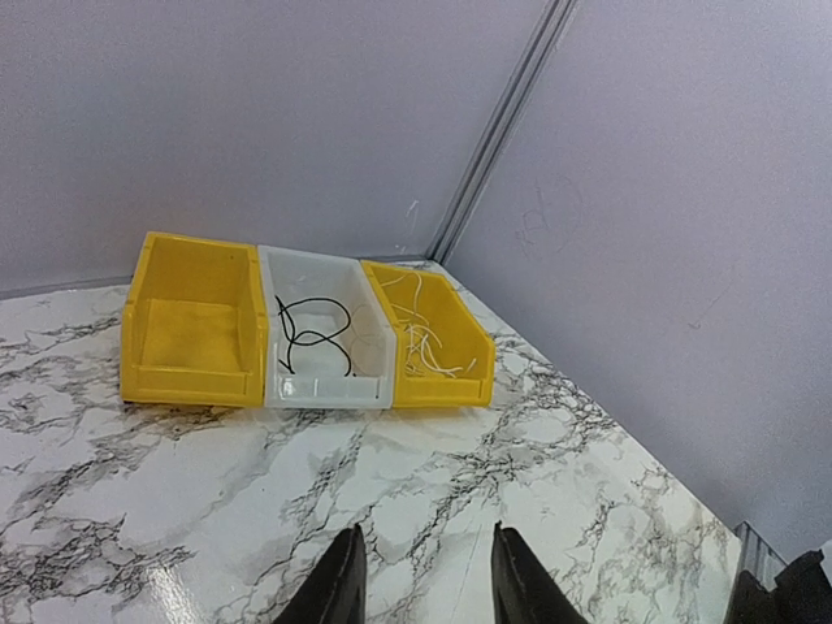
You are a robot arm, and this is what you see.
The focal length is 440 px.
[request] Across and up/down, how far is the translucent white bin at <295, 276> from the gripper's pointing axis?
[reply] 14.3 centimetres left / 6.3 centimetres down
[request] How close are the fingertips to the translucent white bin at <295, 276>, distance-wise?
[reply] 41.3 centimetres
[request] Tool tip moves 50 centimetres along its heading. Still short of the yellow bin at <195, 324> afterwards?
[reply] No
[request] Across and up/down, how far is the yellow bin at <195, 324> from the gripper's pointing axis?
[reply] 23.9 centimetres left / 8.9 centimetres down
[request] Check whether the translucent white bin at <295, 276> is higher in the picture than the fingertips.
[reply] Yes
